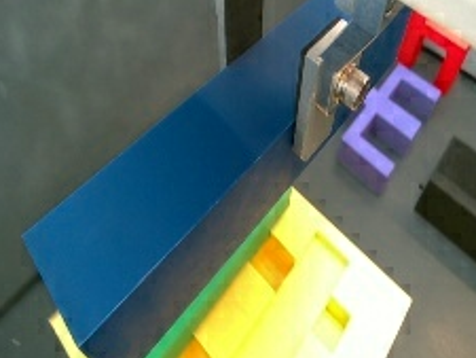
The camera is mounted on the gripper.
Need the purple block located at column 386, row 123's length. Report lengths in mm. 155 mm
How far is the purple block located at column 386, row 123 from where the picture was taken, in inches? 17.4 in
